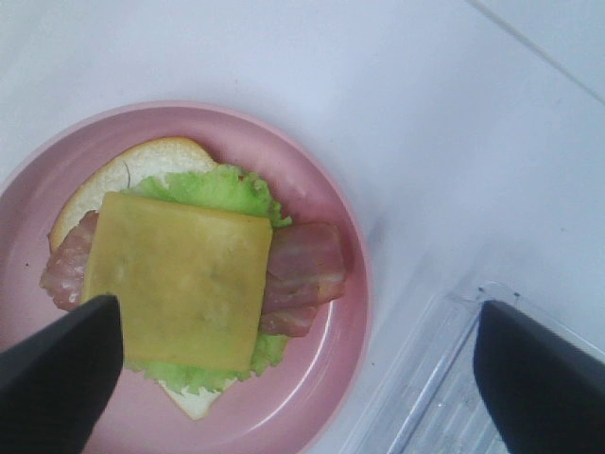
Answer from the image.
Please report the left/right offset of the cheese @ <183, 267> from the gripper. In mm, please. My estimate is 58 mm to the left.
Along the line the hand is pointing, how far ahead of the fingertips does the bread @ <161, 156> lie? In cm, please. About 14.0 cm, forward only.
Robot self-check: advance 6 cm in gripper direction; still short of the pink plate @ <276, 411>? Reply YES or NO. YES
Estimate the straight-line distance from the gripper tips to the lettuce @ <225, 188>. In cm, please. The lettuce @ <225, 188> is 14.1 cm away.
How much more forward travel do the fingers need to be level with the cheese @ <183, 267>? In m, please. About 0.113 m, forward only.
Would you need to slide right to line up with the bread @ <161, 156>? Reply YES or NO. NO
